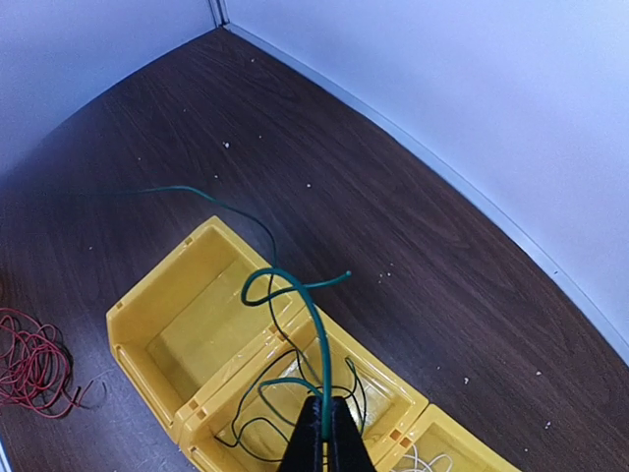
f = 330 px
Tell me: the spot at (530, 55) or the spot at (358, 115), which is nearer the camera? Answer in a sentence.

The spot at (530, 55) sits closer.

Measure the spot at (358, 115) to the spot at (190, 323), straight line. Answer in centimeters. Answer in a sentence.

It comes to 34.9 cm.

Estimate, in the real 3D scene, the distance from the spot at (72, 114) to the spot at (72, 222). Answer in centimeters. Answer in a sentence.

It's about 30.6 cm.

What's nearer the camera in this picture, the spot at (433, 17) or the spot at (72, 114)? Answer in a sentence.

That would be the spot at (433, 17).

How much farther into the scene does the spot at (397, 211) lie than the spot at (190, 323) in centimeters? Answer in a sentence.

I'd say 5.3 cm.

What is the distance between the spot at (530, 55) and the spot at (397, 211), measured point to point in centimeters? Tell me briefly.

Somewhere around 22.4 cm.

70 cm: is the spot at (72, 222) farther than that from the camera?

no

